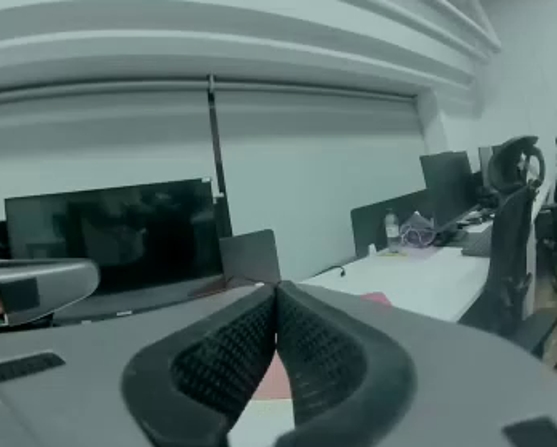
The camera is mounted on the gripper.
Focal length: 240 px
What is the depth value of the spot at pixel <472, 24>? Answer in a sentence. It's 111.4 cm away.
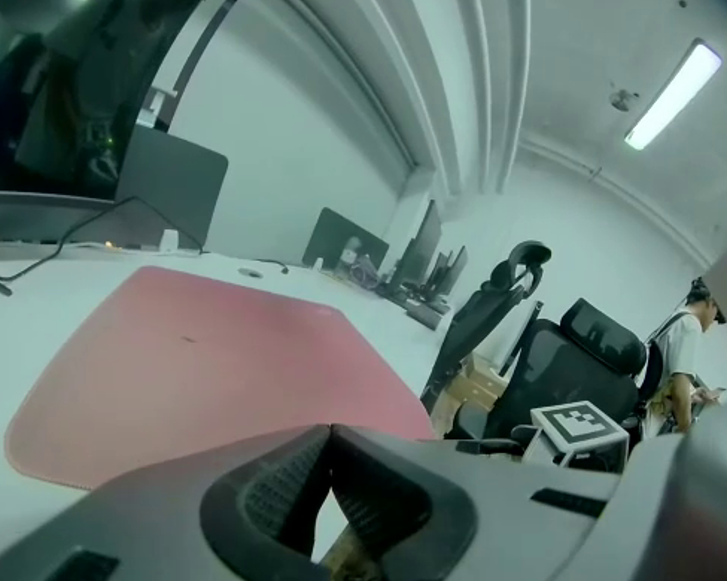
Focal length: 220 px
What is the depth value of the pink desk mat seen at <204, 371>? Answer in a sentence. It's 18.7 cm away.
